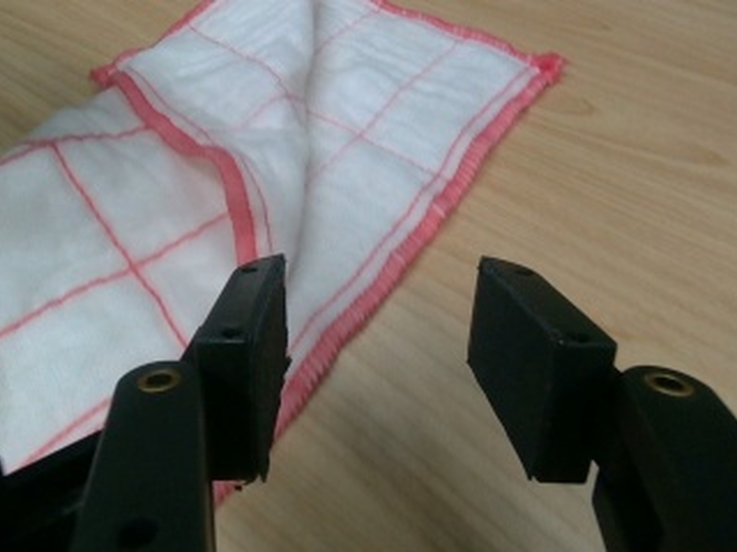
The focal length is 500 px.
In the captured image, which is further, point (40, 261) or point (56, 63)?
point (56, 63)

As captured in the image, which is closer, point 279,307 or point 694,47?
point 279,307

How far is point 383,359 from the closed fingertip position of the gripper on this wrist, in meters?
0.04

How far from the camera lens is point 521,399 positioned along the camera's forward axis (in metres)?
0.08

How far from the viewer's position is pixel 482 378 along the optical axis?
0.10 meters

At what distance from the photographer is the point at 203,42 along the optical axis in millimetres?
217

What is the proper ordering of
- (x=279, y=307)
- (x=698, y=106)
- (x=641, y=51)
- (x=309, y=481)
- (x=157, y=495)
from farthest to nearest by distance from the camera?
(x=641, y=51) > (x=698, y=106) > (x=309, y=481) > (x=279, y=307) > (x=157, y=495)

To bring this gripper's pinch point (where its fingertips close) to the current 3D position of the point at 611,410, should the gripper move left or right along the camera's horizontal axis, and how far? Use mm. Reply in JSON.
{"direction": "right", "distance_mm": 34}

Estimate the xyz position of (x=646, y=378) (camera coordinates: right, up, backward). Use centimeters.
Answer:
(3.8, -1.4, -7.1)

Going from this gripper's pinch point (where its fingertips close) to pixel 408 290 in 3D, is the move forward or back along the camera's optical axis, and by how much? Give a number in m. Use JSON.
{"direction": "forward", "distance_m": 0.046}

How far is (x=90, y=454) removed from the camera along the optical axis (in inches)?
2.52

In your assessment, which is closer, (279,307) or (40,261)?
(279,307)

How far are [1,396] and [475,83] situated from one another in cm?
20.6

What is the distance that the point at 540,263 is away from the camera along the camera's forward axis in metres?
0.17

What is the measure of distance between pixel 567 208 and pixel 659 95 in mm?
83

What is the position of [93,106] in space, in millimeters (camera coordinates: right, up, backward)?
(-110, 68, -191)

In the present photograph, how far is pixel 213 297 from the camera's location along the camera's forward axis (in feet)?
0.50

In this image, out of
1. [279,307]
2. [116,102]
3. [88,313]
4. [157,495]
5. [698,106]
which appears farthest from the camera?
[698,106]

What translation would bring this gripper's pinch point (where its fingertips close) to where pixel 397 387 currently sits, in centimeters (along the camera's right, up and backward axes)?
(0.8, -2.5, -2.7)

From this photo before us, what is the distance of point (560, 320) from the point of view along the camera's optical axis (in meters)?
0.08

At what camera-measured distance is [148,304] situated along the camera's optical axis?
14.9 cm

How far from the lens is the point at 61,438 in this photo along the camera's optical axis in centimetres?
12.4

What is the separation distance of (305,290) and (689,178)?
0.485ft

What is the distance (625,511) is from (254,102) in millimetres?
187

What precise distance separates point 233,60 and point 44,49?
0.10 m

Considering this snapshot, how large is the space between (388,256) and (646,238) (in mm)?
88

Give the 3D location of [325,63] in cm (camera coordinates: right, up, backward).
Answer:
(-1.9, 9.5, -22.3)
